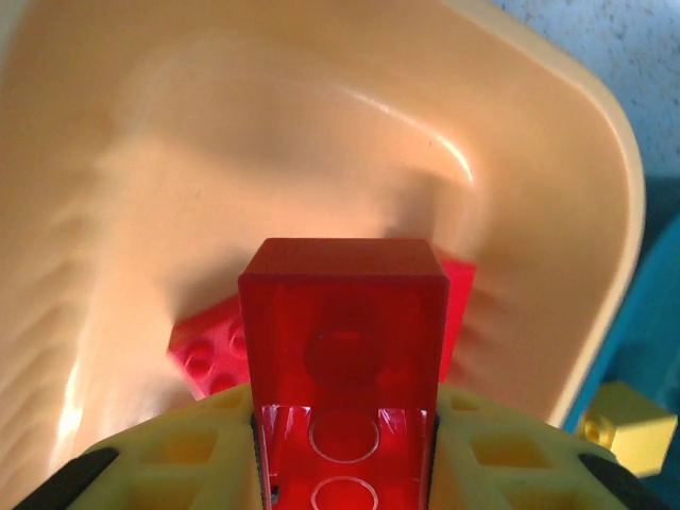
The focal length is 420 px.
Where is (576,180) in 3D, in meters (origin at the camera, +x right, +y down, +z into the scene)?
(0.072, -0.023, 0.126)

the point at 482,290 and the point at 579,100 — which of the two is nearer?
the point at 579,100

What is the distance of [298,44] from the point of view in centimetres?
12.4

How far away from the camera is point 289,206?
0.151 metres

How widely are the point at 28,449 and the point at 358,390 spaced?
138mm

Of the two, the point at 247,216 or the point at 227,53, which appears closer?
the point at 227,53

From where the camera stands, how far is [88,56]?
0.092m

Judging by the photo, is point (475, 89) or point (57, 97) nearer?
point (57, 97)

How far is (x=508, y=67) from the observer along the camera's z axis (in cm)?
10.6

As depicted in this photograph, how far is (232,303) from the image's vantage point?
0.147 metres

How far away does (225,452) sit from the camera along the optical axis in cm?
6.2

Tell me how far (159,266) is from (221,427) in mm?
90

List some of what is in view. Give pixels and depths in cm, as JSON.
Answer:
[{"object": "red lego", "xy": [340, 320], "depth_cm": 6.5}, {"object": "held brick", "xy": [345, 340], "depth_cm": 6.7}]

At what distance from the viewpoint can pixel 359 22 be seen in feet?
0.351

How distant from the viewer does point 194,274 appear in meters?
0.148

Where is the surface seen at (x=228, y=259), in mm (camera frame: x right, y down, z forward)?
(-40, 2, 150)

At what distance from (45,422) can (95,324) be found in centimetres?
3.9

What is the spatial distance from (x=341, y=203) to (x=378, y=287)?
9.6 centimetres
